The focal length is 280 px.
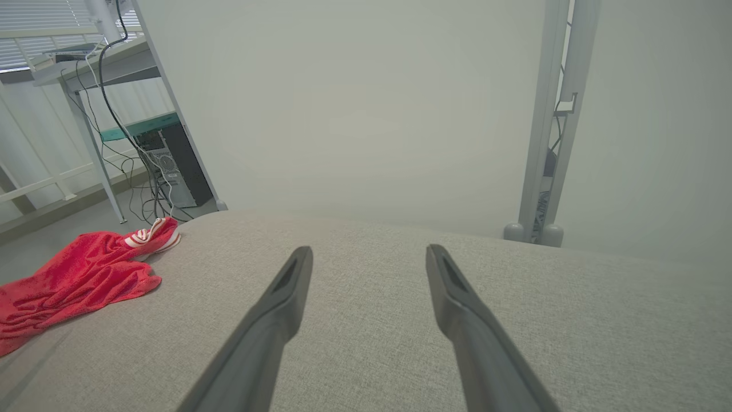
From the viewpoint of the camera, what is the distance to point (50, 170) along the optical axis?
5.760 feet

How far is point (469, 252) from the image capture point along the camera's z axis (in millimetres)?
354

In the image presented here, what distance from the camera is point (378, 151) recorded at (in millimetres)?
670

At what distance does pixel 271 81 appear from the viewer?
2.265 feet

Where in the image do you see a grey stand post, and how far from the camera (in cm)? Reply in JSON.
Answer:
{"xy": [545, 125], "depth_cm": 51.0}

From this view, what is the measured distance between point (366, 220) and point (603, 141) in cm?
53.2

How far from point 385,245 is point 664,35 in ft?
1.681

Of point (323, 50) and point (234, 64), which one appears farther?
point (234, 64)

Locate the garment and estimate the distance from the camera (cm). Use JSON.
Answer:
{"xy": [80, 281], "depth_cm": 35.7}

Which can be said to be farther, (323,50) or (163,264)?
(323,50)

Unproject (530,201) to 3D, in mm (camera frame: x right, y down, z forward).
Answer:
(345, -57, 586)

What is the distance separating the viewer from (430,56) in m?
0.529

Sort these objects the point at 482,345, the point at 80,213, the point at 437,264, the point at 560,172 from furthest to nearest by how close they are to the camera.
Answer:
the point at 80,213 > the point at 560,172 > the point at 437,264 > the point at 482,345

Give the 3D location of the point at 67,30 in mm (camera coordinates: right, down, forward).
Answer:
(-1979, -1316, 1736)

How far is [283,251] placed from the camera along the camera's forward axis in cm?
40.5

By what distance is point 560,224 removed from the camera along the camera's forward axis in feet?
1.924

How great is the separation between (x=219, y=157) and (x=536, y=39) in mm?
881

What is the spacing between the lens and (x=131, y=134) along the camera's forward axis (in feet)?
4.125

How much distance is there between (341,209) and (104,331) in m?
0.567
